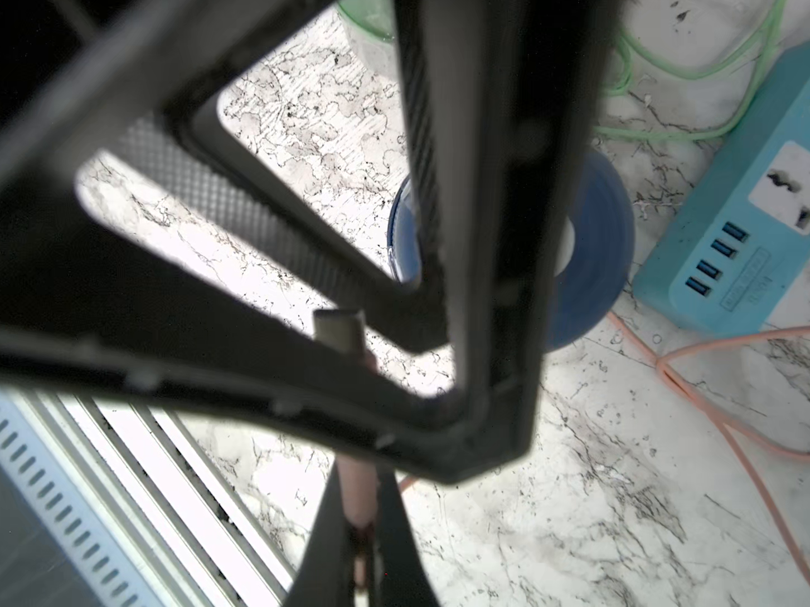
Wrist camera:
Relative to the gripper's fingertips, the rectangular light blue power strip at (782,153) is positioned 21.3 cm to the right, 4.9 cm up and 13.2 cm forward.
